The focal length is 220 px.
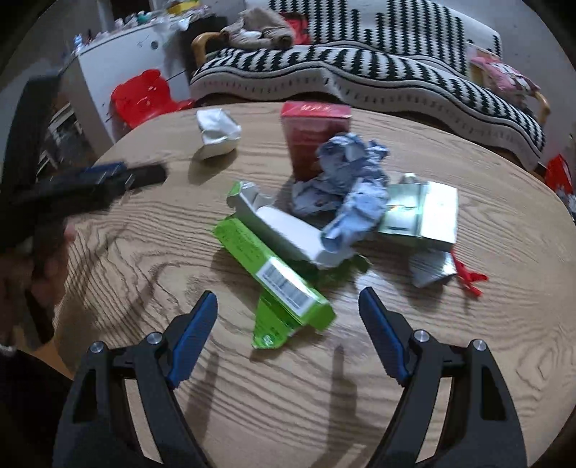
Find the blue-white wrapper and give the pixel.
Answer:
(349, 187)

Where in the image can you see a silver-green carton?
(421, 216)

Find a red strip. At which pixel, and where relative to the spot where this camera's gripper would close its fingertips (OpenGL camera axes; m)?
(468, 277), offset (0.154, 0.000, -0.013)

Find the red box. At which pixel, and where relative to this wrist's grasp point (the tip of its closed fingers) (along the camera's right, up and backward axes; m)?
(315, 137), offset (0.021, 0.117, -0.039)

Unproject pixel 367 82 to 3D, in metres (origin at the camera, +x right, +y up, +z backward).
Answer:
(0.273, 0.531, -0.597)

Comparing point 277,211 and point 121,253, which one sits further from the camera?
point 121,253

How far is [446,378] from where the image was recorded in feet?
0.353

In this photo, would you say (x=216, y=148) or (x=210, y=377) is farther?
(x=216, y=148)

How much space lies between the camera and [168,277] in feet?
0.587

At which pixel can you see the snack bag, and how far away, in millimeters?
(216, 133), 233 millimeters

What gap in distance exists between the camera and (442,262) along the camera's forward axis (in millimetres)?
132

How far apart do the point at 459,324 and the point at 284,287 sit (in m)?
0.148

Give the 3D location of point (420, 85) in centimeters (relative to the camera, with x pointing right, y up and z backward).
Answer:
(45.4, 52.0, -52.9)

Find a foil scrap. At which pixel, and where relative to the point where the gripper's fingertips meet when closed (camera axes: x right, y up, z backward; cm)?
[430,268], offset (10.3, 1.2, -0.8)

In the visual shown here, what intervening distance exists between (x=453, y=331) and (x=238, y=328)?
17.0cm

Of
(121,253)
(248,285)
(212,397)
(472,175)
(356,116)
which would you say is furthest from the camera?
(356,116)

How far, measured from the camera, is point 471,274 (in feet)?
0.465

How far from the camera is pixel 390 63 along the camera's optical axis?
567 millimetres

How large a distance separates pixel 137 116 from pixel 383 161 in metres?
1.235

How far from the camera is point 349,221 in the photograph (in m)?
0.134

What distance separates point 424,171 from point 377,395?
0.832 feet

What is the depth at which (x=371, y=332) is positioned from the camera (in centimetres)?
9.9

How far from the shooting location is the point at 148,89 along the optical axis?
82.8 cm
